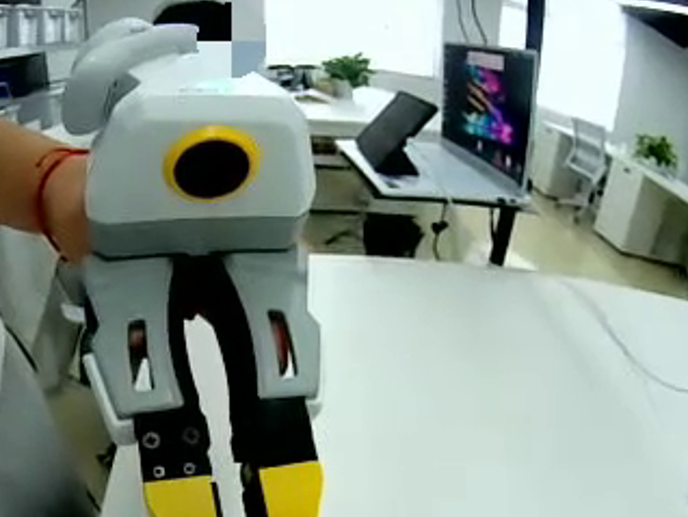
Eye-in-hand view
Let me know the depth of point <632, 316>.
=> Approximately 670 mm
Let me know the depth of point <226, 507>.
=> Approximately 287 mm
Let me know the depth of point <14, 52>.
=> Approximately 1593 mm
